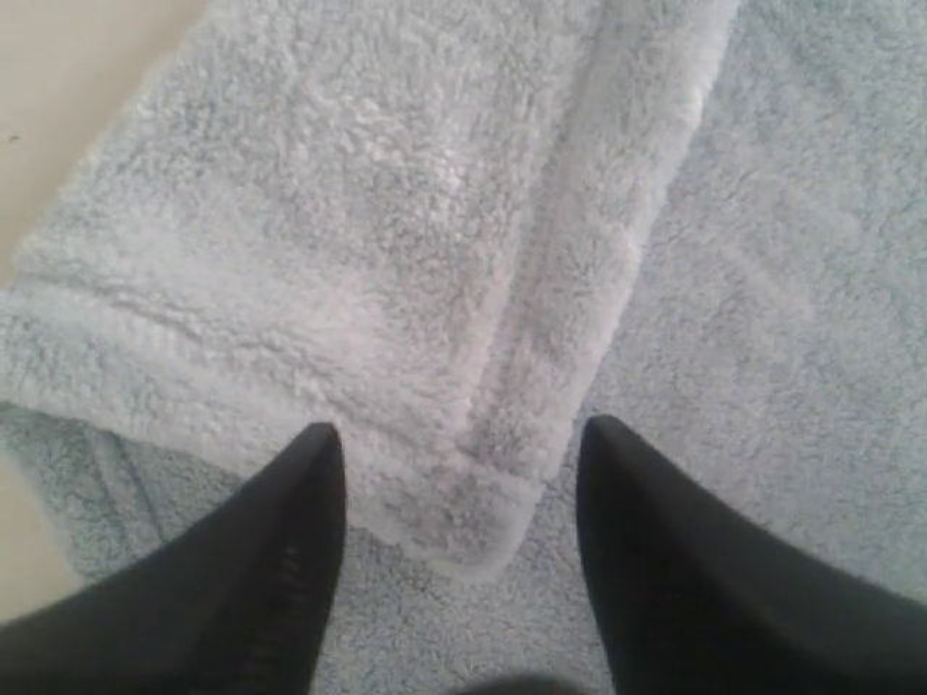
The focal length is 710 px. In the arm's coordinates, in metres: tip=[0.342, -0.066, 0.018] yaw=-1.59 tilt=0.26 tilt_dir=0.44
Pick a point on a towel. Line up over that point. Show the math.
Towel: at (365, 216)
Where the gripper would land: (483, 454)
Offset right in the picture: about -0.024 m
Offset up in the picture: about 0.049 m
Picture right, in the arm's axes = (cos(yaw), sin(yaw)) = (cos(-1.59), sin(-1.59)) = (-0.019, -1.000)
Picture up, in the arm's axes = (-sin(yaw), cos(yaw)) = (1.000, -0.019)
Move = offset right * picture right + offset up * picture up = -0.024 * (-0.019, -1.000) + 0.049 * (1.000, -0.019) = (0.049, 0.023) m
New position = tip + move = (0.342, -0.066) + (0.049, 0.023) = (0.391, -0.043) m
Length of the move = sqrt(0.049^2 + 0.023^2) = 0.054 m
Lined up before the move (within 0.02 m)? 0.054 >= 0.02, so no
